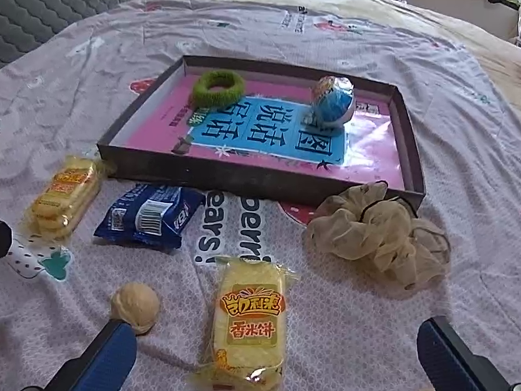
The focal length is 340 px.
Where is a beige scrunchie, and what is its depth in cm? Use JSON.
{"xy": [380, 237], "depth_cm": 21.3}
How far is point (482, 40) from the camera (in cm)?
100.1
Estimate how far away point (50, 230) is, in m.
0.227
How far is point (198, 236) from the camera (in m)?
0.259
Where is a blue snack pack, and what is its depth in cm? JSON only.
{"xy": [146, 218], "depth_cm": 23.7}
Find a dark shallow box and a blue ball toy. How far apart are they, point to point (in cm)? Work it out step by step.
Dark shallow box: at (260, 181), depth ≈ 28.4 cm
Blue ball toy: at (334, 99), depth ≈ 34.1 cm
Difference in the image plane ≈ 12.0 cm
Depth difference = 34.1 - 28.4 = 5.7 cm
Total distance = √(difference in the image plane² + depth difference²) = √(12.0² + 5.7²) = 13.3 cm
